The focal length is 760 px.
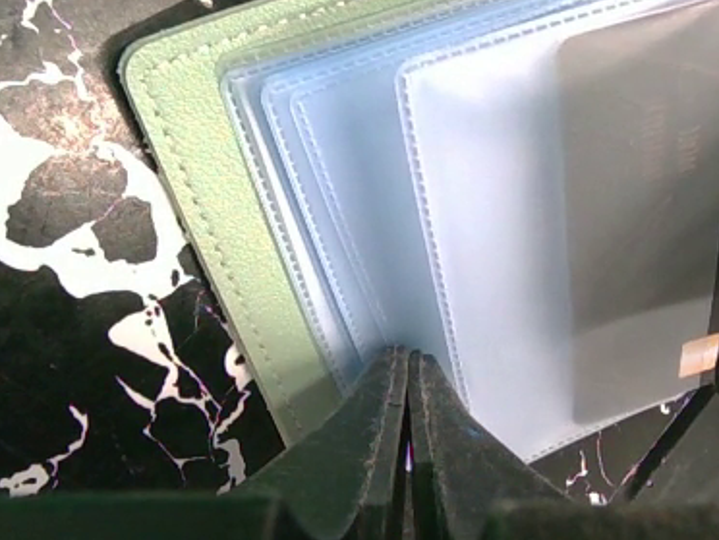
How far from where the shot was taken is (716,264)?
13.7cm

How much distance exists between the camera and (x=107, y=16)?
106mm

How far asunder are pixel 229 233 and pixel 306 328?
24 mm

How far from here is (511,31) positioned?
0.121 m

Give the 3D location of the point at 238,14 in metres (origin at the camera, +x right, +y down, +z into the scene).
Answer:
(-0.018, -0.038, 0.113)

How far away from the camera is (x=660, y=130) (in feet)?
0.411

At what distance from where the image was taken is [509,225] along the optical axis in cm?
13.6

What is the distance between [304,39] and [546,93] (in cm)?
4.1

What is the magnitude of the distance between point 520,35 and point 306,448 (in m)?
0.073

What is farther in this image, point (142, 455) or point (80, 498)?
point (142, 455)

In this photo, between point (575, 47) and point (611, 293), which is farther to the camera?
point (611, 293)

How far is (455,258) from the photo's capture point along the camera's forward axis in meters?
0.138

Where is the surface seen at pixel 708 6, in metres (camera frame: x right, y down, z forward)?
(0.054, -0.041, 0.114)

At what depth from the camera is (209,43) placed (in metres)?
0.112

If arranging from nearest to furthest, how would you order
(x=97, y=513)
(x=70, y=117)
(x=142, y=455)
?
1. (x=97, y=513)
2. (x=70, y=117)
3. (x=142, y=455)

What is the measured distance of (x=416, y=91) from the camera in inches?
4.78

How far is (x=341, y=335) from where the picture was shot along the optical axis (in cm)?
14.0

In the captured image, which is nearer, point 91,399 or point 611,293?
point 91,399

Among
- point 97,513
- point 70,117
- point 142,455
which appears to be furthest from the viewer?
point 142,455

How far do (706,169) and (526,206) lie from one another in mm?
32

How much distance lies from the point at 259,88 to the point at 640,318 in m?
0.085

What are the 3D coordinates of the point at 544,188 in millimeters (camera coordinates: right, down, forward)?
(33, -14, 133)
